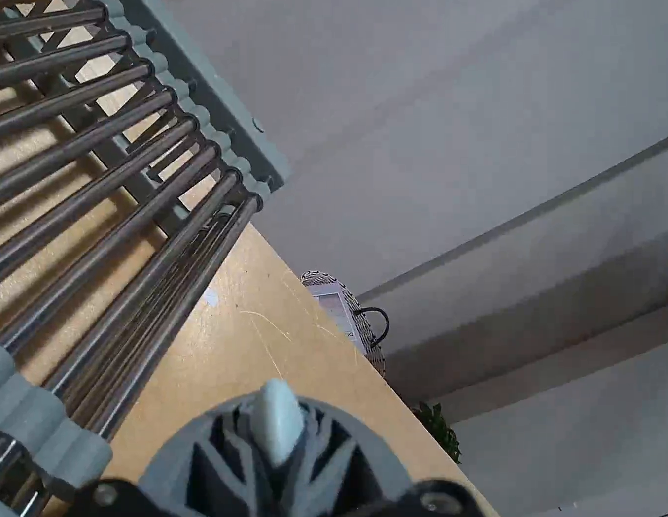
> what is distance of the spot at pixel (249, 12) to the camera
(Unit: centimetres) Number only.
147.5
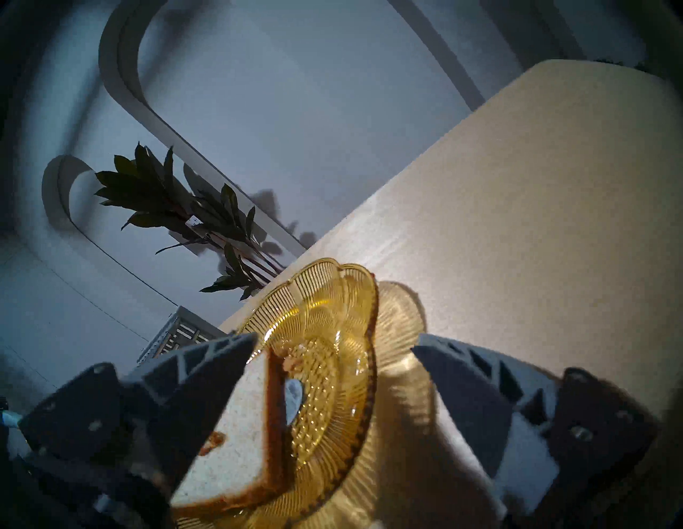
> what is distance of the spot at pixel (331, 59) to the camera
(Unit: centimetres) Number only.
109.7
